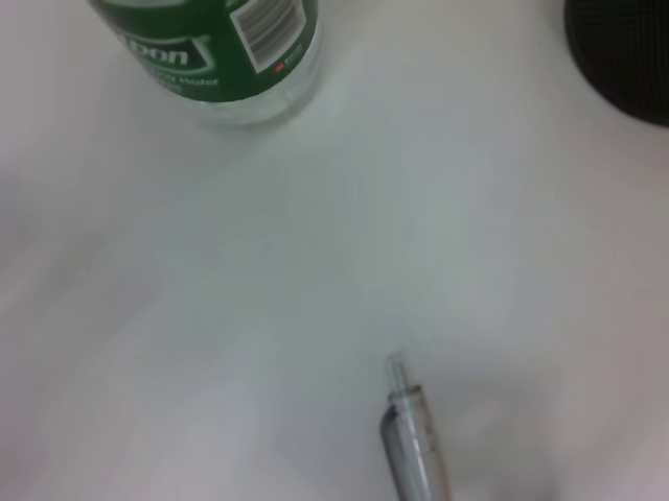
Prompt: The spot at <208, 195> — depth?
Response: 21.7 centimetres

Prompt: how far away is the spot at <367, 49> from the camera in this shot
Response: 22.2 centimetres

Prompt: Estimate the true distance between the spot at <367, 49> and the spot at <331, 214>.
Response: 6.0 centimetres

Prompt: What distance separates the spot at <128, 65> from the camera?
Response: 22.7 centimetres

Prompt: Camera-to-spot at <231, 126> range?
Response: 22.1 centimetres

Prompt: Work out how far the spot at <46, 45> is from the camera's viewpoint.
Response: 23.1 centimetres

Prompt: Say how far the spot at <128, 65> is from the spot at <2, 130>.
Response: 5.0 centimetres

